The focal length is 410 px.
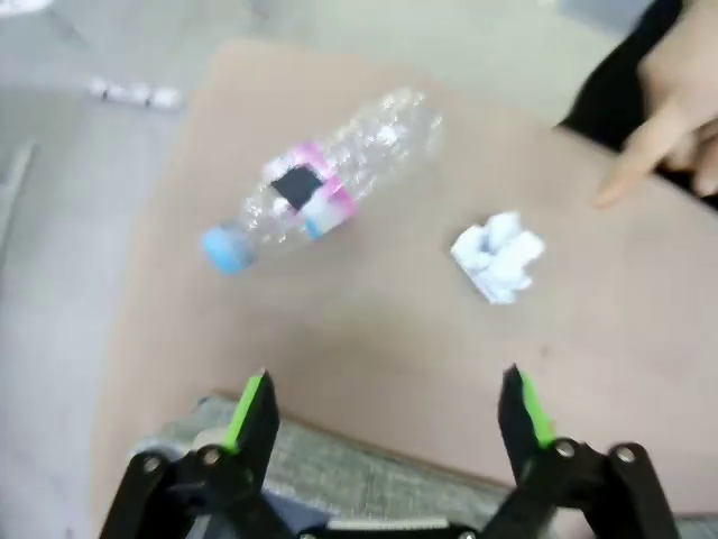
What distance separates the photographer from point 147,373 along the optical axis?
0.277 metres

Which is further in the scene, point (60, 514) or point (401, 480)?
point (60, 514)

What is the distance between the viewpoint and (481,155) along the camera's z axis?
0.925 feet

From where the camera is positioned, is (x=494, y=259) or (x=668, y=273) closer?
(x=494, y=259)

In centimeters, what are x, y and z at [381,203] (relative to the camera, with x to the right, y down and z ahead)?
(1.3, -5.0, 28.1)

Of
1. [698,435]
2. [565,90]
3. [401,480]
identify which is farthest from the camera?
[565,90]

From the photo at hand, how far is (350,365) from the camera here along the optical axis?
0.274m

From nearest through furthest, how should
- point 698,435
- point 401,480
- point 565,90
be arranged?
point 401,480 → point 698,435 → point 565,90

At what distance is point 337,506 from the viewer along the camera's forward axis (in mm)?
182

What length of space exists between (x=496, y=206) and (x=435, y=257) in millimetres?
59

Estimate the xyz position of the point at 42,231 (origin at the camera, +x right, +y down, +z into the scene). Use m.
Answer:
(-1.247, -0.167, 1.220)

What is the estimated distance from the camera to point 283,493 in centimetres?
18.0

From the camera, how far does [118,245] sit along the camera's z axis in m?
1.188

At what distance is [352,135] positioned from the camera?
0.771 feet

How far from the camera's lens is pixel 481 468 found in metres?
0.267

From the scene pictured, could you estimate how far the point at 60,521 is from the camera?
116.2 cm

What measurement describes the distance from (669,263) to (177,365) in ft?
1.318

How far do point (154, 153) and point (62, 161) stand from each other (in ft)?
1.528

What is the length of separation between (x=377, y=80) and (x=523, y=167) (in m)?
0.129

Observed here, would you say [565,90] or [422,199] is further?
[565,90]

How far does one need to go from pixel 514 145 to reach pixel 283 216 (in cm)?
17.9

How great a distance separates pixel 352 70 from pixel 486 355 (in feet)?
0.772

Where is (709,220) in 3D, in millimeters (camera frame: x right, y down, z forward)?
(318, -50, 273)
